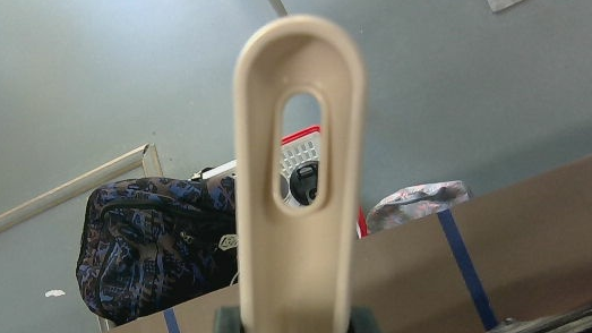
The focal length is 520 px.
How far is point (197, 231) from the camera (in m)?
1.102
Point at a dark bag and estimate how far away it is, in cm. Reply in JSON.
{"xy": [159, 249], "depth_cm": 109.6}
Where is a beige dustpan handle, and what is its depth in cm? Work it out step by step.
Location: (294, 252)
Edge pixels: (240, 244), (352, 244)
Size in the image = 352 - 240 = 112 px
Actual size ≈ 3.0 cm
Depth = focal length * actual size / size in the image = 520 * 3.0 / 112 = 13.9 cm
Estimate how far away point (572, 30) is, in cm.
117.2
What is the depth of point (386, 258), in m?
0.395
